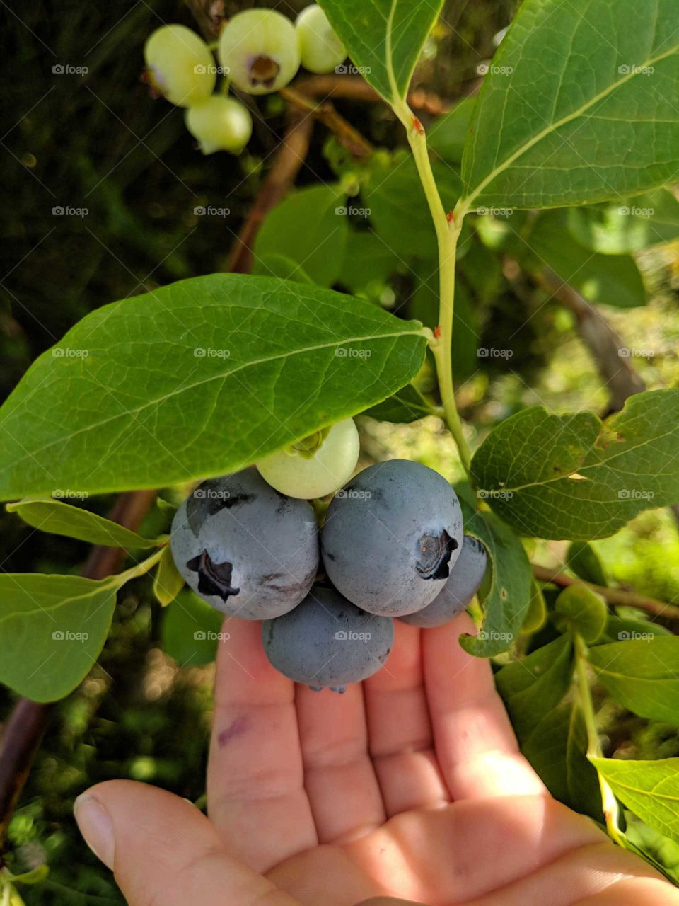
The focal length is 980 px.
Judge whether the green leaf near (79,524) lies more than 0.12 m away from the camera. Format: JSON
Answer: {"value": true}
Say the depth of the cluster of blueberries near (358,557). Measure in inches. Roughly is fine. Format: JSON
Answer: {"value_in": 5}
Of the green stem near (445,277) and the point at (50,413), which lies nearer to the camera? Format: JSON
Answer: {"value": "point at (50,413)"}
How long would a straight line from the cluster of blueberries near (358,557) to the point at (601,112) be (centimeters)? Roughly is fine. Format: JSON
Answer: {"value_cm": 7}
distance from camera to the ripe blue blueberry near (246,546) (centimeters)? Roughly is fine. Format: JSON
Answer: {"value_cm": 14}
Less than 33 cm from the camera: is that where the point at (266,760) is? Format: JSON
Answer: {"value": true}
